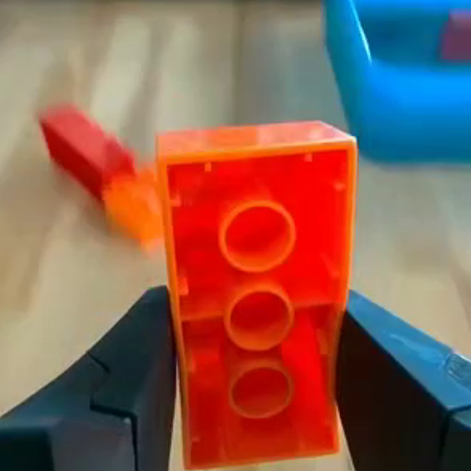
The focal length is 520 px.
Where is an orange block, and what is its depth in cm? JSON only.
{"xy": [258, 181], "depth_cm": 8.2}
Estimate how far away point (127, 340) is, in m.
0.081
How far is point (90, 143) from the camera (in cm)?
28.4
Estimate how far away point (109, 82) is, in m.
0.377
